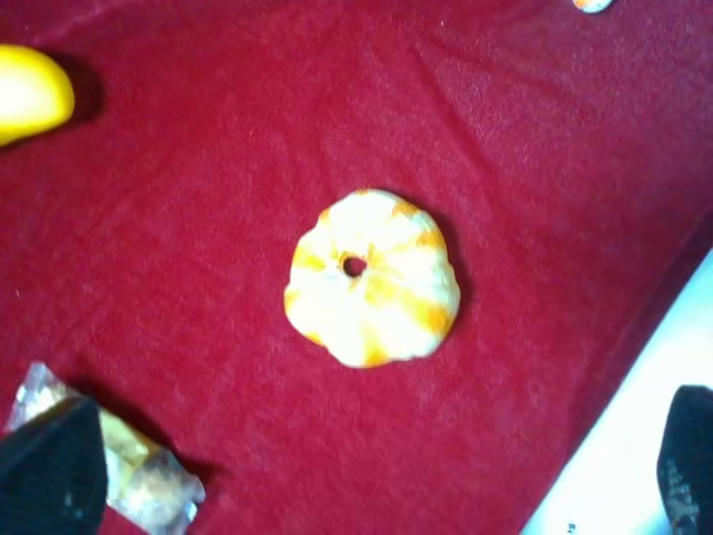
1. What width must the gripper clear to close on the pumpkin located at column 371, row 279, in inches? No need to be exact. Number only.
4
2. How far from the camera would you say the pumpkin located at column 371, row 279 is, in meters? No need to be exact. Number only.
0.41
